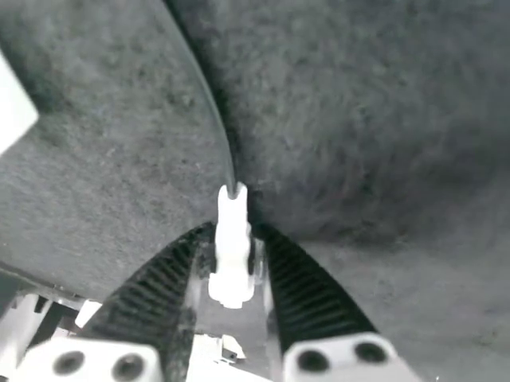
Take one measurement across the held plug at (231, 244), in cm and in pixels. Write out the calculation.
Real span ≈ 1.2 cm
Edges: (214, 243), (250, 247)
Apparent span = √((250 - 214)² + (247 - 243)²) = 36 px
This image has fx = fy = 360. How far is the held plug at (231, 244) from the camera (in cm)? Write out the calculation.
Depth = focal length × real span / apparent span = 360 × 1.2 / 36 = 12.0 cm
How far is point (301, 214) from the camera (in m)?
0.111
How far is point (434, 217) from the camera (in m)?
0.098
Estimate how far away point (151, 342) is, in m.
0.080
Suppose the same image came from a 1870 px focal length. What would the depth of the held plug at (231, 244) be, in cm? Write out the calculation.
Depth = focal length × real span / apparent span = 1870 × 1.2 / 36 = 62.3 cm
